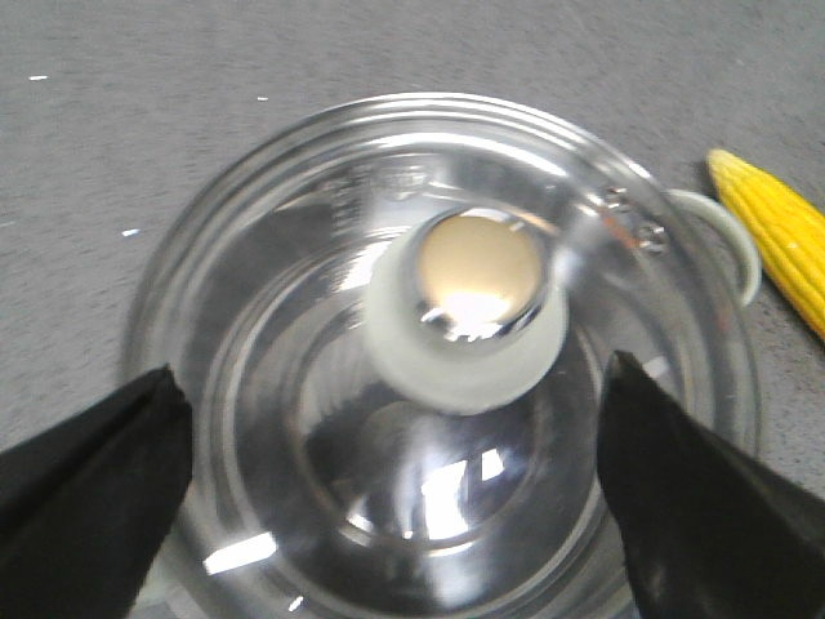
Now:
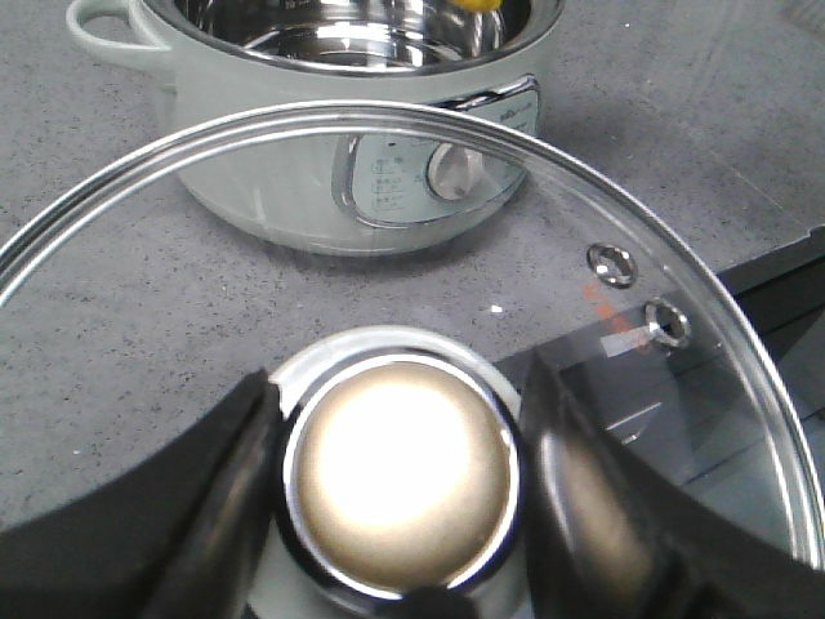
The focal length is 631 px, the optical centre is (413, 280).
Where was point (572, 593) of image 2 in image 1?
on the gripper
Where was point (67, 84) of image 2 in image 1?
[46, 291]
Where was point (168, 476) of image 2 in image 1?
on the gripper
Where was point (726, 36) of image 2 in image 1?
out of view
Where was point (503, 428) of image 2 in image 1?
moved
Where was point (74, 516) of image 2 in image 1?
on the gripper
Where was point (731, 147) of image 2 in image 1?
out of view
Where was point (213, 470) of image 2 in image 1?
on the gripper
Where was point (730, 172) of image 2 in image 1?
out of view
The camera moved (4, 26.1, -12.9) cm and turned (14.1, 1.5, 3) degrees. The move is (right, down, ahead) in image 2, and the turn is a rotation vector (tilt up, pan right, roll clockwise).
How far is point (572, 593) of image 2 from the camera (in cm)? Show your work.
Match in image 1: it moves with the camera, so can't triangulate
Depth: about 8.9 cm
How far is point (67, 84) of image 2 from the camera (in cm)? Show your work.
Match in image 1: (46, 291)
Lens distortion: small
With the camera's turn undone = (46, 291) rotated by (-14.1, -1.5, -3) degrees = (14, 473)
Parallax in y = 473 - 84 = 389 px
Pixels from centre = 473 - 280 = 193 px
Depth = (focal length * move down - pixels from centre * move ahead) / parallax = (631 * 26.1 - 193 * (-12.9)) / 389 = (16469.1 - (-2489.7)) / 389 = 18958.8 / 389 = 48.7 cm
